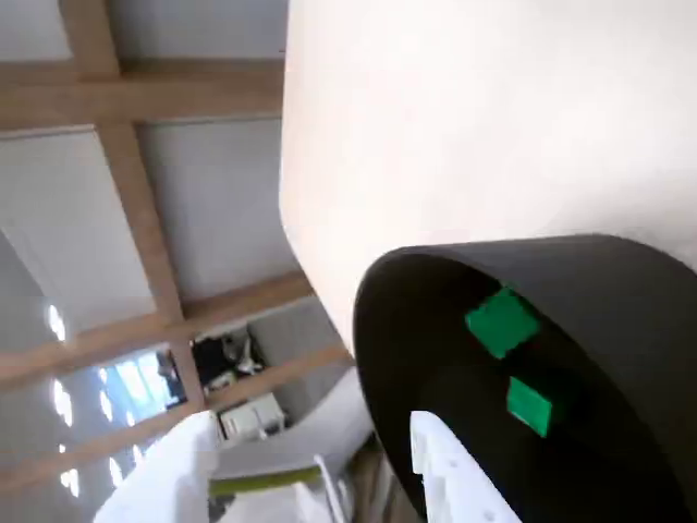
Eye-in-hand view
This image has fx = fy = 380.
The picture puts point (x=515, y=49) at a depth of 17 centimeters.
In this image, the depth of point (x=391, y=55) is roughly 23 centimeters.
Between point (x=463, y=133) and point (x=573, y=53), the one that lies farther from the camera is point (x=463, y=133).
